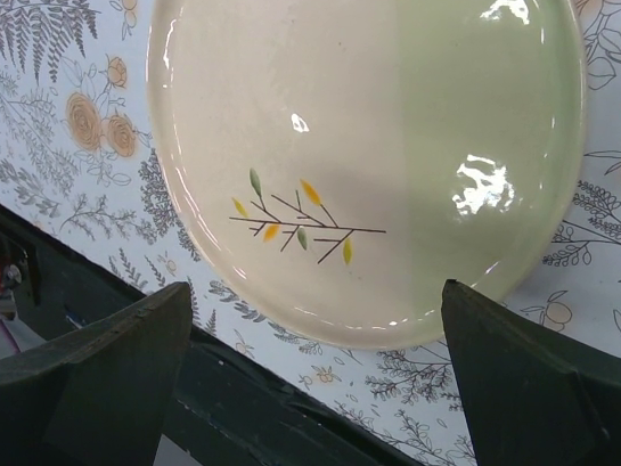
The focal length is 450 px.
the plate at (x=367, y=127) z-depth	19 centimetres.
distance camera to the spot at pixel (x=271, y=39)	20 centimetres.
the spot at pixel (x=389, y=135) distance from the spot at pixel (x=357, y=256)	6 centimetres.
